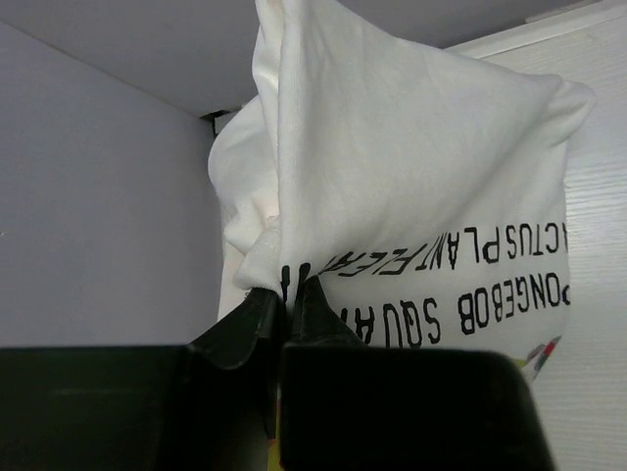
For pixel (622, 246) and pixel (336, 68), how much farther from the camera is the first? Tell me briefly.

Around 5.9 inches, I think.

Is pixel (240, 443) nearer the camera than pixel (426, 297), or is it the reverse? Answer in a sentence.

Pixel (240, 443) sits closer.

Does the camera see pixel (312, 87) at a greater distance than pixel (604, 44)?

no

